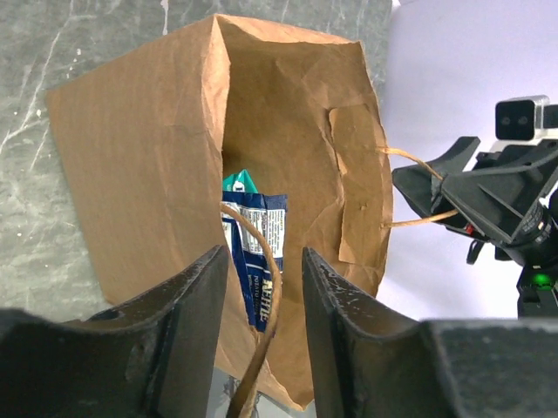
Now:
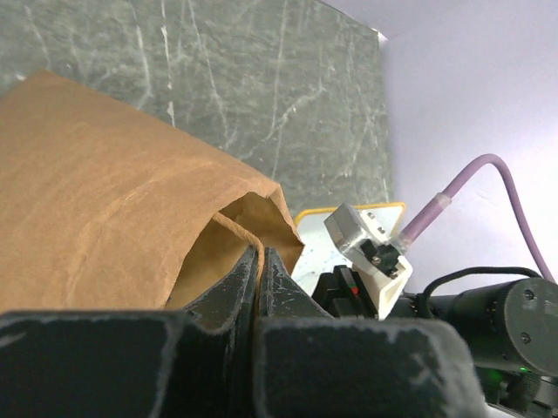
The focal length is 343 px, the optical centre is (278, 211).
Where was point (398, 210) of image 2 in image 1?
hidden
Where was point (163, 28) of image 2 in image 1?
out of view
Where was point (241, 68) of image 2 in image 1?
out of view
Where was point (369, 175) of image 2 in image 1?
hidden
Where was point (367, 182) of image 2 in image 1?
hidden
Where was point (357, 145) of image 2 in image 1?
hidden
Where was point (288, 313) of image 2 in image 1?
on the gripper
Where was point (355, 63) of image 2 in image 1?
[365, 18]
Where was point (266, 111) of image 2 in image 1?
hidden
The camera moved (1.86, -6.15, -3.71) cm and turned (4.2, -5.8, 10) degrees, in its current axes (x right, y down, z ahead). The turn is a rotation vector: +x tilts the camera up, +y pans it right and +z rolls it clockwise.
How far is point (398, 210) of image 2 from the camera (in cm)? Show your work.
Match in image 1: hidden, so can't triangulate
Depth by eye ≈ 65.5 cm
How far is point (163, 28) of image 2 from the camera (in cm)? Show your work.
Match in image 1: out of view, so can't triangulate
Depth by eye ≈ 51.1 cm
